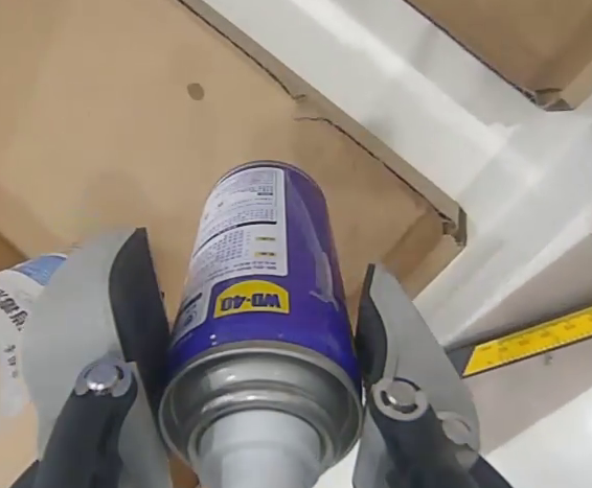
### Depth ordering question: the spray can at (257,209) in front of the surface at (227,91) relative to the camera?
Yes.

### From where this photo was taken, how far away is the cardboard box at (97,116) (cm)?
28.1 cm.

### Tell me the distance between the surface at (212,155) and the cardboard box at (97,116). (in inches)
3.0 in.

